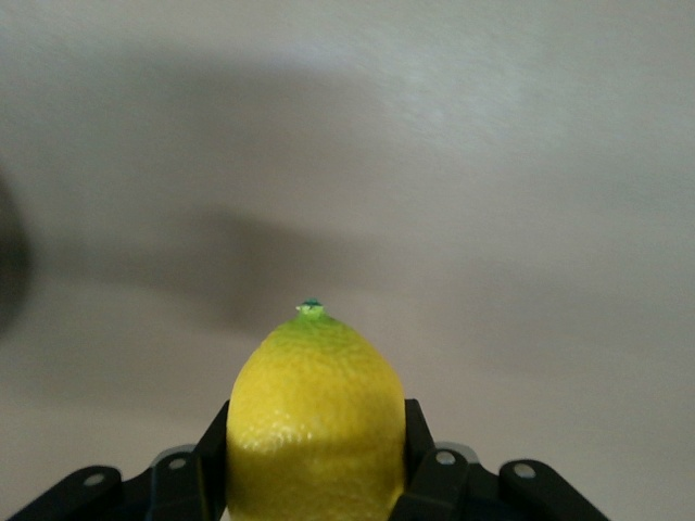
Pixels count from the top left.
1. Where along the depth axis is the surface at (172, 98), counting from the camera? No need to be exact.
24 centimeters
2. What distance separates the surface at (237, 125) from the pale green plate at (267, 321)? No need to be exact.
Not found
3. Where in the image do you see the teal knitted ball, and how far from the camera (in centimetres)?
Can't see any teal knitted ball
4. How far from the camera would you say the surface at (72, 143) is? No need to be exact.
25 centimeters
